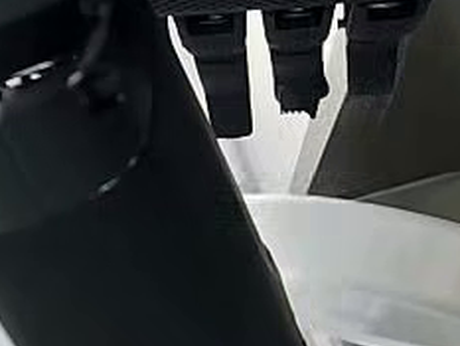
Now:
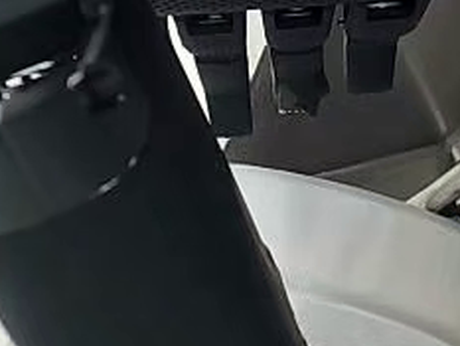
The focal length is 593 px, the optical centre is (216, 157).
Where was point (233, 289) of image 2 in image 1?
on the gripper
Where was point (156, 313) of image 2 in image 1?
on the gripper
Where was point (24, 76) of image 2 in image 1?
on the gripper
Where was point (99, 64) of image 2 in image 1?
on the gripper
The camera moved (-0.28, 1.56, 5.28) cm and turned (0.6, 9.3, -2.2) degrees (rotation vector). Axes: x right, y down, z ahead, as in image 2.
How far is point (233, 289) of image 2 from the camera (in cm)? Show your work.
In image 1: it moves with the camera, so can't triangulate
Depth ≈ 7.0 cm
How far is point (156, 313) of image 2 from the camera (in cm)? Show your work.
In image 1: it moves with the camera, so can't triangulate
Depth ≈ 6.7 cm
